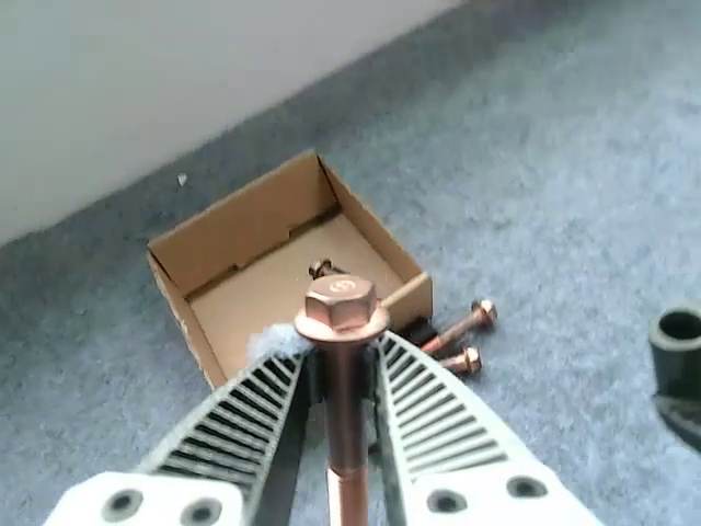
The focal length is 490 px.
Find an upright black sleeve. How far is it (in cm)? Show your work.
Position in the image: (676, 350)
Edge pixels: (674, 306), (674, 433)
Size in the image = 433 - 306 = 127 px
Real size ≈ 3.9 cm
Distance = focal length × real size / size in the image = 490 × 3.9 / 127 = 15.0 cm
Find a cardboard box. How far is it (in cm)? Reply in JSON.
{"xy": [236, 224], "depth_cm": 39.0}
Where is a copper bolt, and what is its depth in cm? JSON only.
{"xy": [341, 329], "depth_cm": 11.1}
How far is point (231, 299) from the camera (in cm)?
39.3
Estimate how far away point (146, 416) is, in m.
0.351
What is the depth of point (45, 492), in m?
0.331
